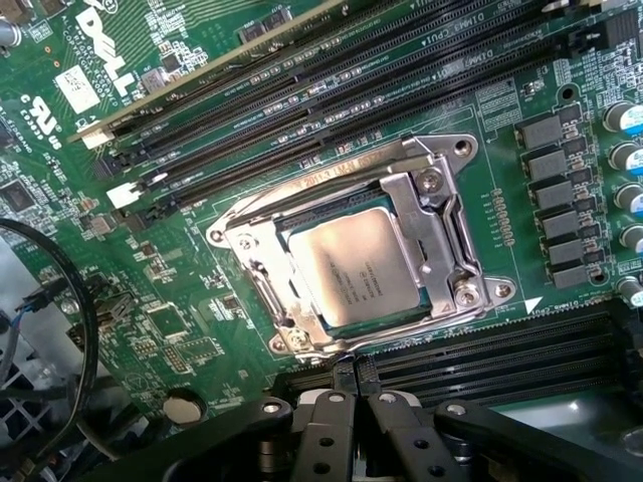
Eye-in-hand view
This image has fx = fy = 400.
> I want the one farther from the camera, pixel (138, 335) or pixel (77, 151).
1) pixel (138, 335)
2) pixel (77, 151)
1
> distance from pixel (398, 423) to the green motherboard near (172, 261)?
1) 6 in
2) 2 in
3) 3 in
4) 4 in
4
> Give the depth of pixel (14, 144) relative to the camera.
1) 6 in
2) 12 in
1
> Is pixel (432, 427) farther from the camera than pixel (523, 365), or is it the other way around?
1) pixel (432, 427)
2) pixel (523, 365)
2
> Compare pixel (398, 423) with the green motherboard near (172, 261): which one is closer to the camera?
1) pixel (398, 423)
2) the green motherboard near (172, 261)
1
